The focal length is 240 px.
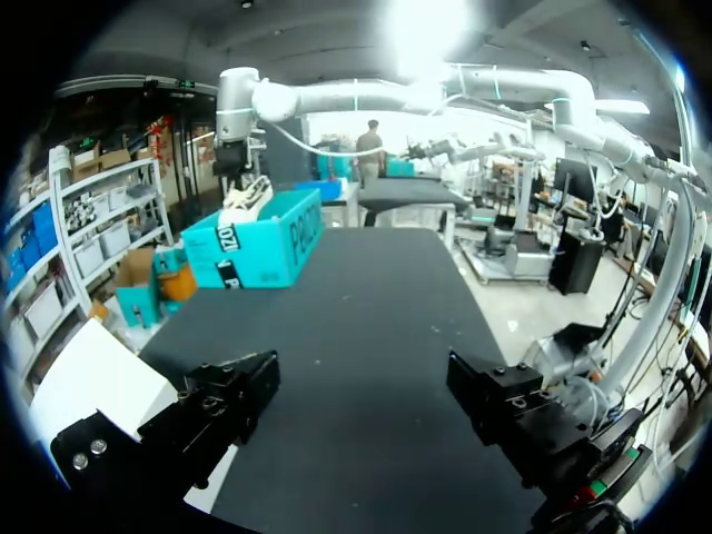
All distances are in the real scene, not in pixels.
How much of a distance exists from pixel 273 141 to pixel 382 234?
1.45 m

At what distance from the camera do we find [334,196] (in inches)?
60.90

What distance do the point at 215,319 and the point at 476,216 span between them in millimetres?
3488

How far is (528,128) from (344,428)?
238.8 cm

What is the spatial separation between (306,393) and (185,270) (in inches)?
60.99

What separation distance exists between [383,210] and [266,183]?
3.014ft

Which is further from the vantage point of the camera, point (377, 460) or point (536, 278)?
point (536, 278)

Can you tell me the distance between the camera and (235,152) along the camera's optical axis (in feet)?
1.55

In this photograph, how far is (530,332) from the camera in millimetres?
1281

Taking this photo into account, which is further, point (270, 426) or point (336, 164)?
point (336, 164)

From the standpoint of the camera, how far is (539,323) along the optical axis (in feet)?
4.41

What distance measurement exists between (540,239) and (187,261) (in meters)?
2.98

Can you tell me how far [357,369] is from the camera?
31.5 cm

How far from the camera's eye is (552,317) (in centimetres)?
137.2

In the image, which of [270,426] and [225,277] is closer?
[270,426]

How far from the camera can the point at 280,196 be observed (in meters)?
0.79

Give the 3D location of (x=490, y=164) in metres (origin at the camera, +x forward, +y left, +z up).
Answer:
(3.324, -2.200, 1.900)

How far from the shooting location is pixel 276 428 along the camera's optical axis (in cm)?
22.8

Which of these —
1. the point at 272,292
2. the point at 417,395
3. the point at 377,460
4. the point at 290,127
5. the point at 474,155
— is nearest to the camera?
the point at 377,460

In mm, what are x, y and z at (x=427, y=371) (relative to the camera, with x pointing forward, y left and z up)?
(305, -92, -138)

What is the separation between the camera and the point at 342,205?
4.850ft

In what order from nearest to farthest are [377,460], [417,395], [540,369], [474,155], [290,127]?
[377,460]
[417,395]
[540,369]
[474,155]
[290,127]

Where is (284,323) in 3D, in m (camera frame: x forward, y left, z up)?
(0.409, 0.144, -0.090)
